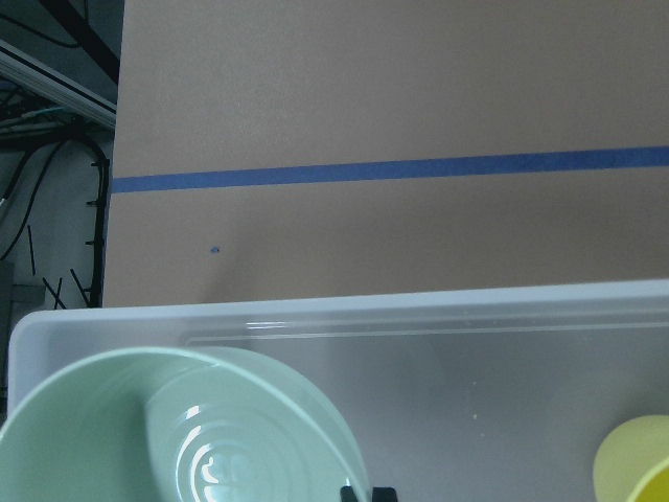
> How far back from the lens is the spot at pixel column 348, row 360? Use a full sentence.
The image puts the spot at pixel column 348, row 360 at a depth of 10.2 inches.
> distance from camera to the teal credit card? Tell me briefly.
I can't spot any teal credit card.
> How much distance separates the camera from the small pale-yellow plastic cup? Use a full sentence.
The scene depth at the small pale-yellow plastic cup is 7.4 inches.
